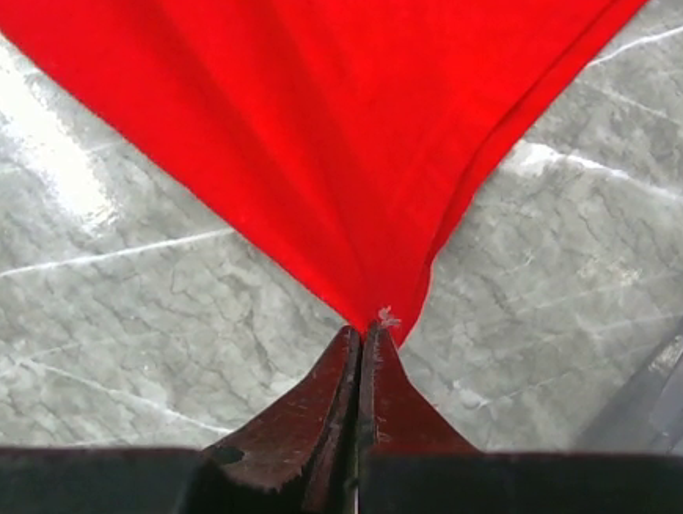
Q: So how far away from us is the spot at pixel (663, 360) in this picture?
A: The camera is 257 millimeters from the spot at pixel (663, 360).
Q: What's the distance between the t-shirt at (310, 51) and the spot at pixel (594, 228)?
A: Around 136 millimeters, point to point.
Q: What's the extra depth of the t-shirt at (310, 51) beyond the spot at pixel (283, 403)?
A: It's 141 millimeters deeper.
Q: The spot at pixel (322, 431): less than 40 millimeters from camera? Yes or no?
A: no
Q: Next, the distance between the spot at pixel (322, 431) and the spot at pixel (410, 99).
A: I get 182 millimeters.
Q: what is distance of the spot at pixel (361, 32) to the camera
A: Its depth is about 240 millimeters.
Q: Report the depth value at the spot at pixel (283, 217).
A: Depth: 238 millimeters.
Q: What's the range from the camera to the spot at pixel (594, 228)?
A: It's 253 millimeters away.
